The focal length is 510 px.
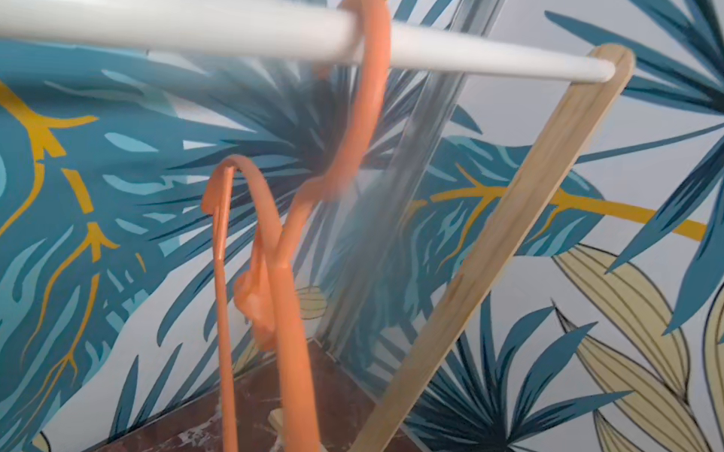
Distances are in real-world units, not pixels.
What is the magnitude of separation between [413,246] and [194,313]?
1.033 ft

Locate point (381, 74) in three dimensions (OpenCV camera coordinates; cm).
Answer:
(0.4, -3.5, 13.3)

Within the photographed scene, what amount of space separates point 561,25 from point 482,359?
1.192ft

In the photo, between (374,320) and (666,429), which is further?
(374,320)

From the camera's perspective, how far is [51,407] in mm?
402

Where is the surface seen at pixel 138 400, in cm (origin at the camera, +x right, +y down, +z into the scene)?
(-24.1, 17.6, 49.9)

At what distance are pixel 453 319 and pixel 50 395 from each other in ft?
1.16

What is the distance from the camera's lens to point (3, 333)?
329mm

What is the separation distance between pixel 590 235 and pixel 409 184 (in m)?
0.21

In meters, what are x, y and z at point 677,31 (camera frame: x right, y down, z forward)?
(0.269, -0.157, 0.514)

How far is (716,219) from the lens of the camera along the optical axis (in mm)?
515

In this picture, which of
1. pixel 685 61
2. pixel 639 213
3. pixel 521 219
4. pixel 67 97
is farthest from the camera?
pixel 639 213

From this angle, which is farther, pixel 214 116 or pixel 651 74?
pixel 651 74

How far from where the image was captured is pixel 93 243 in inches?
14.05

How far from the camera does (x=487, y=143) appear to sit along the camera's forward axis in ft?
2.05

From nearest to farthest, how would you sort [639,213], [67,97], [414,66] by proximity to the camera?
1. [414,66]
2. [67,97]
3. [639,213]

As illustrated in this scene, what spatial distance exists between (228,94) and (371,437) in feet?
1.11

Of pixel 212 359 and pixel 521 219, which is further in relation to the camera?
pixel 212 359

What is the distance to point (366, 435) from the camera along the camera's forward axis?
0.51 meters

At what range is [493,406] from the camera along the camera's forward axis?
667 millimetres

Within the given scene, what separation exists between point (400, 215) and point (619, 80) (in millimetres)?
366

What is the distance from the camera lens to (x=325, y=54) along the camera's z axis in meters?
0.14

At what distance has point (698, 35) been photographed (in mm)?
506
